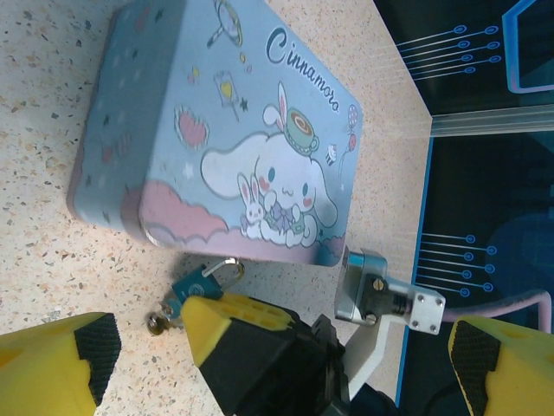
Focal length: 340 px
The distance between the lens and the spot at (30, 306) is 162mm.
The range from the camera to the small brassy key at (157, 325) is 218mm.
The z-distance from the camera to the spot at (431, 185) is 776mm.
